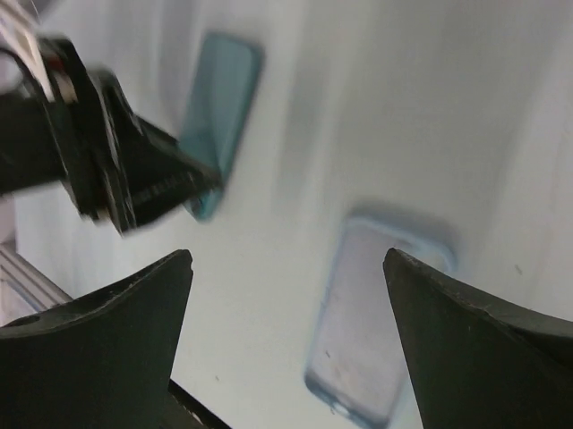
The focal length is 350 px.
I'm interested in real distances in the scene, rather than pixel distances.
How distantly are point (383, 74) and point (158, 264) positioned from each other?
0.578 feet

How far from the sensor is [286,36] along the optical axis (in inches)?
9.83

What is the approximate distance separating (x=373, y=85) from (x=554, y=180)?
114 millimetres

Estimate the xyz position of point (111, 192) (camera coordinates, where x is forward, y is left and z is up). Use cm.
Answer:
(20.6, 10.6, 1.4)

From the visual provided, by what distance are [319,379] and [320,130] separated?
193 mm

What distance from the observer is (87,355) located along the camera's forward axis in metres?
0.073

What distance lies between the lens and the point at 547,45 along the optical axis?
171 millimetres

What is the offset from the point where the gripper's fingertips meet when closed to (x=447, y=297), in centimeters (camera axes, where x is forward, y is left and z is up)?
(-6.0, -4.2, -0.4)

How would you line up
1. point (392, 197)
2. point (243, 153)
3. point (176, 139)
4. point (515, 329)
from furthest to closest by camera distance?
point (176, 139)
point (243, 153)
point (392, 197)
point (515, 329)

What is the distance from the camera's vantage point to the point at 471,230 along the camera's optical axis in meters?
0.203

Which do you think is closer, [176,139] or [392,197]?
[392,197]

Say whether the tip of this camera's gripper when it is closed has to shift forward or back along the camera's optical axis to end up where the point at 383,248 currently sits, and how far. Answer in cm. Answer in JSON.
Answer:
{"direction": "forward", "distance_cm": 8.4}

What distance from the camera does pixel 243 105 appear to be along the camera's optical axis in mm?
273

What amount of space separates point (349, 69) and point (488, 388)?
0.205 metres

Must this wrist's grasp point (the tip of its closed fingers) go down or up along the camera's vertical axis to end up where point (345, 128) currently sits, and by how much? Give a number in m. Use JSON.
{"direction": "up", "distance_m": 0.077}

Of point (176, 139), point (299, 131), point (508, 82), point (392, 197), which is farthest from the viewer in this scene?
point (176, 139)

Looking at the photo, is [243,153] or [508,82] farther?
[243,153]

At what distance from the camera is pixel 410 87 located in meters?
0.209

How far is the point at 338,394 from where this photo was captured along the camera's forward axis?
270mm

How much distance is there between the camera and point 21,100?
0.199 meters

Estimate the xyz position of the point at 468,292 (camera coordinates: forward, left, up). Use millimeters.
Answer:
(94, -48, -20)

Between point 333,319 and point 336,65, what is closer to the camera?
point 336,65

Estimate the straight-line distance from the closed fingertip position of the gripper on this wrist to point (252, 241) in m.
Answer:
0.150

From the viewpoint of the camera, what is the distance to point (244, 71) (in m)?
0.266

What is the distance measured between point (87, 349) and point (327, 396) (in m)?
0.244

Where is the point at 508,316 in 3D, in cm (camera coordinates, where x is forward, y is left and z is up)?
(7.5, -4.7, -2.2)

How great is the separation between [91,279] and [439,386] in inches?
18.89
